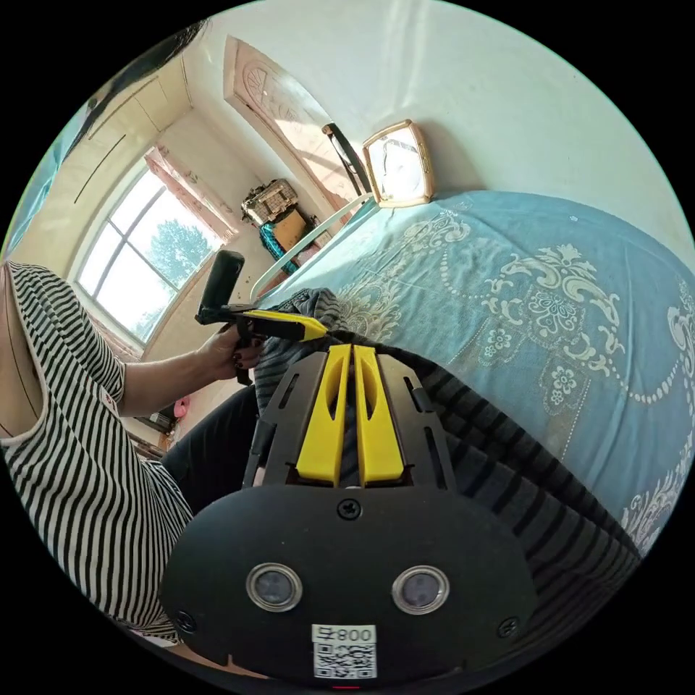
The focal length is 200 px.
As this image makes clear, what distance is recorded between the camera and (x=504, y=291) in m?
0.290

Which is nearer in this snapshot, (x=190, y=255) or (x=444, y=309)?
(x=444, y=309)

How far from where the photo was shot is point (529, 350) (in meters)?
0.220

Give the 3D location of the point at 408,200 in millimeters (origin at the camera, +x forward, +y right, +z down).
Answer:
(733, 274, -684)

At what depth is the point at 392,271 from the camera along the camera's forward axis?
0.518m

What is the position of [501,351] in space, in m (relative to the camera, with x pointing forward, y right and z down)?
(0.247, 0.226, -0.003)

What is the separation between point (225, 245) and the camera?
242.4 centimetres

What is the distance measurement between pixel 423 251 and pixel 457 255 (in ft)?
0.367

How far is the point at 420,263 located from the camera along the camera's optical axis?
469mm

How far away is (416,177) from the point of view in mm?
627

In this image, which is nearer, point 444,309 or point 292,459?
point 292,459

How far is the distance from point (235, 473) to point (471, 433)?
49.3 centimetres

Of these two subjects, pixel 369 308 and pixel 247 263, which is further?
pixel 247 263

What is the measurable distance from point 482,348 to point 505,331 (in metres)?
0.050

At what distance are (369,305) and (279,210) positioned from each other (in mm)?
2188

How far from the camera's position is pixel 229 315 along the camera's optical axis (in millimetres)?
257

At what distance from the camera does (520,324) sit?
0.247 meters

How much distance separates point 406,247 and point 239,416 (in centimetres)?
66.2

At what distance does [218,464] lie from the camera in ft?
1.213

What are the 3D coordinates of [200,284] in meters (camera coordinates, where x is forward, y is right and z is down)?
(2.606, -2.349, -1.103)

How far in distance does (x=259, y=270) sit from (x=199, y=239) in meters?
1.122

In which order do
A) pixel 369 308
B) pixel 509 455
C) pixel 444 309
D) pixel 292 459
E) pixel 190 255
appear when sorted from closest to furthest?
pixel 292 459
pixel 509 455
pixel 444 309
pixel 369 308
pixel 190 255

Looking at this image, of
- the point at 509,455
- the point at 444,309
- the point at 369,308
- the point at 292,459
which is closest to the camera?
the point at 292,459
